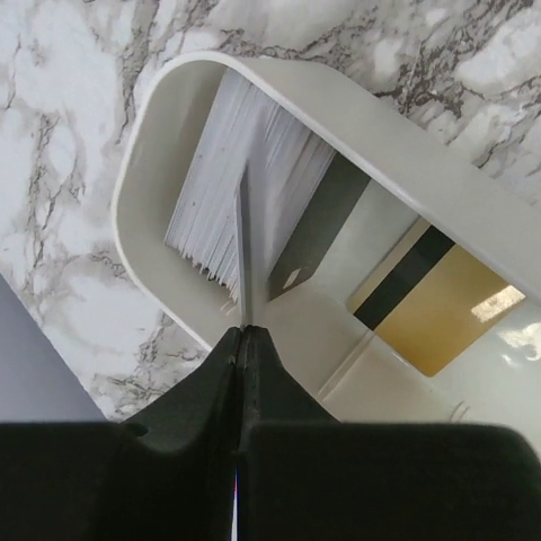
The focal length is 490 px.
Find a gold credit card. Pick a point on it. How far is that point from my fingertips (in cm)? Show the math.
Where the fingertips would meet: pixel (244, 337), depth ≈ 14.9 cm
Gold credit card: pixel (431, 299), depth ≈ 22.1 cm
Forward = object depth - fingertip depth = 22.1 - 14.9 = 7.2 cm
Right of the fingertips ≈ 8.1 cm
Down from the fingertips ≈ -0.8 cm
Distance = sqrt(forward^2 + right^2 + down^2) = sqrt(7.2^2 + 8.1^2 + (-0.8)^2) = 10.9 cm
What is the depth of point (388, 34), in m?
0.197
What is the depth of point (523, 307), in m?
0.203
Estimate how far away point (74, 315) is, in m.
0.382
